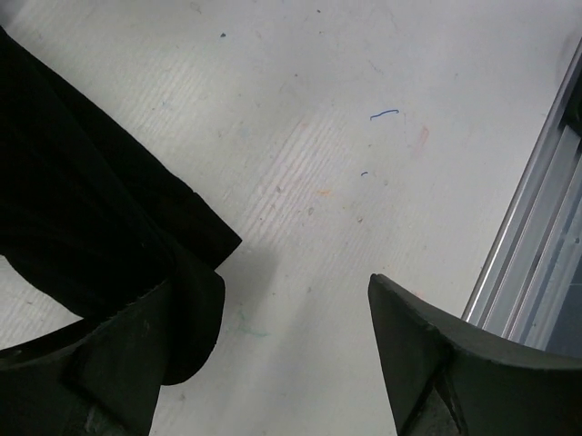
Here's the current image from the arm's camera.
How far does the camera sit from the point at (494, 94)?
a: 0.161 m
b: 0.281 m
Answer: b: 0.281 m
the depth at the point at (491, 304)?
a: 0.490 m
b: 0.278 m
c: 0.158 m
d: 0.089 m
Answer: b: 0.278 m
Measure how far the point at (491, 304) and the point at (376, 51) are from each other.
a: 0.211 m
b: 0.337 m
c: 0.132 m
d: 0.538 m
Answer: a: 0.211 m
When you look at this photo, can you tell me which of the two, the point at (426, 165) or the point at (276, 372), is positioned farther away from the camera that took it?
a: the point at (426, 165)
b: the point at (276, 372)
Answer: a: the point at (426, 165)
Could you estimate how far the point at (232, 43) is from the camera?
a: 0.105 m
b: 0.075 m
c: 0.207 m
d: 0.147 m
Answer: c: 0.207 m
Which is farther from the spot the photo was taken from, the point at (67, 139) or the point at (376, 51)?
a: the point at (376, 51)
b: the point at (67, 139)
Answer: a: the point at (376, 51)
